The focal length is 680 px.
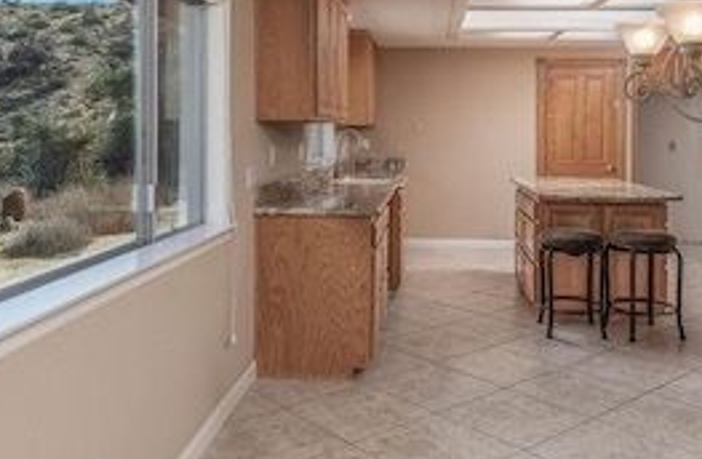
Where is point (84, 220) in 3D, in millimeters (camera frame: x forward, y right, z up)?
(2236, -848, 47)

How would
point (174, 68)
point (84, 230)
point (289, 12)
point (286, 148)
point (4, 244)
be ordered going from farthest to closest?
1. point (286, 148)
2. point (289, 12)
3. point (174, 68)
4. point (84, 230)
5. point (4, 244)

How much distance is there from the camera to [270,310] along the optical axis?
12.0ft

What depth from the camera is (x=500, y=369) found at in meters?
3.82

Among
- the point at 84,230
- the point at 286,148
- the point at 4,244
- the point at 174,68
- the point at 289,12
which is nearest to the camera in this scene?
the point at 4,244

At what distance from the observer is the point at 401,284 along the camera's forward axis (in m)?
5.99

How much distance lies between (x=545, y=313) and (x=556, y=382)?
1.30 meters

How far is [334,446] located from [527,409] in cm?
96

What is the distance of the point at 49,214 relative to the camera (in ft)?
6.73

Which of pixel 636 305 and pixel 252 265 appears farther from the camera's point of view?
pixel 636 305

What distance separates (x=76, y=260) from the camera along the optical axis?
7.07 feet

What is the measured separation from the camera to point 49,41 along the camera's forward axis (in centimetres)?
201

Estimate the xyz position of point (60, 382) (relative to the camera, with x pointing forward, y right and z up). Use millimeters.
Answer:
(1785, -713, -364)

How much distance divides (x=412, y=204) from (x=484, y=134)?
1130 mm

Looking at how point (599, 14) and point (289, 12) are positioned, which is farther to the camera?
point (599, 14)

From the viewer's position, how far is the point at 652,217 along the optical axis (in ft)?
15.1

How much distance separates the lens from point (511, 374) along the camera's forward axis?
3.73 m

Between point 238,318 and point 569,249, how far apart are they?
219 cm

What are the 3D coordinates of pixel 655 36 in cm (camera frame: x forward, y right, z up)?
(245, 117, 75)

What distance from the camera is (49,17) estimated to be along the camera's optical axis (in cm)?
200

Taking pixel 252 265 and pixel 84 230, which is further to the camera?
pixel 252 265

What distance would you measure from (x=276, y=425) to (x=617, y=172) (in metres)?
5.53

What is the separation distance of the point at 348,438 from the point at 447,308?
7.60 ft
